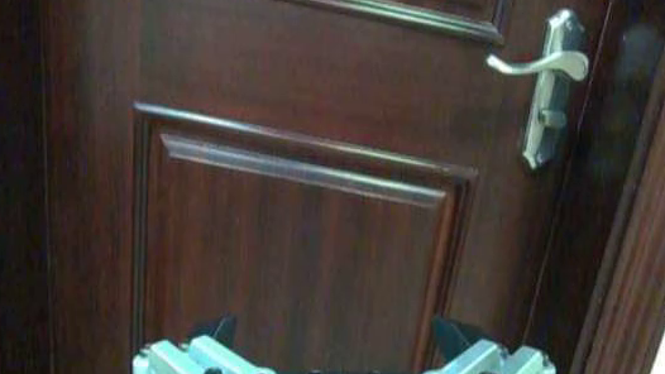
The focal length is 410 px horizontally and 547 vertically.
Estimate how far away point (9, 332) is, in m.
0.503
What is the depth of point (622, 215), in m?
0.448
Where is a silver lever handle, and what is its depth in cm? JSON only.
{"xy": [569, 61], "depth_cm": 46.8}
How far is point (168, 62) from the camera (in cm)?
51.5
